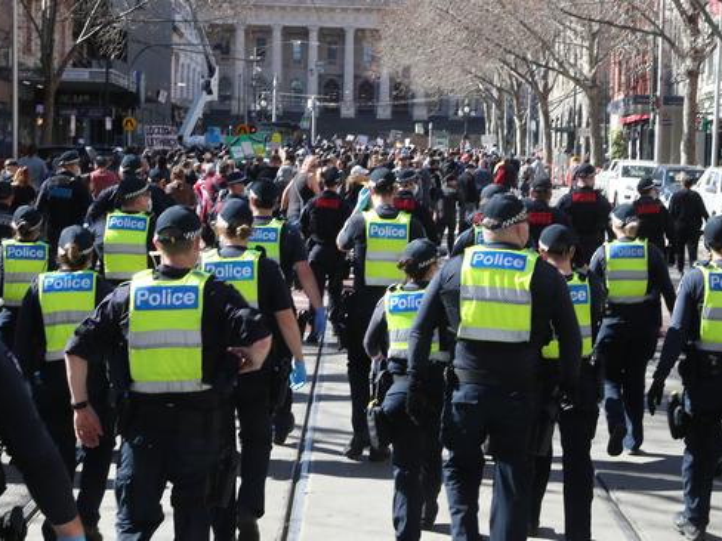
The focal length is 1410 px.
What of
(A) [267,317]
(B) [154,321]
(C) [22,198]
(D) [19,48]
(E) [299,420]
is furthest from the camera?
(D) [19,48]

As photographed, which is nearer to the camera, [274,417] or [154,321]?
[154,321]

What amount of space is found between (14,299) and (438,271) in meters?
3.13

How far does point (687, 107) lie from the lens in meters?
37.1

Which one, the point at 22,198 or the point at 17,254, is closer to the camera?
the point at 17,254

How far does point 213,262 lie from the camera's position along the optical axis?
25.2ft

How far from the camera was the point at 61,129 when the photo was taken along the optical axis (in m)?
61.6

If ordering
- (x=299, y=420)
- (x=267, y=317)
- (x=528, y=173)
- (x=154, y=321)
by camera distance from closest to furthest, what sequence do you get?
(x=154, y=321) < (x=267, y=317) < (x=299, y=420) < (x=528, y=173)

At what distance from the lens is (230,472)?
5920mm

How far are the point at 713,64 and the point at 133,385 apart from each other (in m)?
49.1

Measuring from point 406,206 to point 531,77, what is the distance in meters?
48.0

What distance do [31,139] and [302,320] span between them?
156ft

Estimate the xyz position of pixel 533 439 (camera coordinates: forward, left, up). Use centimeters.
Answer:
(654, -80, -78)

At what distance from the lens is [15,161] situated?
710 inches

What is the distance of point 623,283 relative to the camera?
9.75 meters

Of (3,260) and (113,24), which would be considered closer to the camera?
(3,260)

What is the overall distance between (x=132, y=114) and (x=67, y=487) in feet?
209

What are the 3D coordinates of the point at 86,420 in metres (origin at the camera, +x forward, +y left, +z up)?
(6.41, 1.26, -0.69)

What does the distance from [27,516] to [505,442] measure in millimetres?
3109

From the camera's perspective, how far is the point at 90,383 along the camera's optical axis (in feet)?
24.3

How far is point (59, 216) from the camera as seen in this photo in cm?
1400

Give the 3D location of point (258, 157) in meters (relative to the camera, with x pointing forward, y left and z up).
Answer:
(36.19, 2.65, 2.92)

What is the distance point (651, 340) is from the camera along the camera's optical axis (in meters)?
9.83
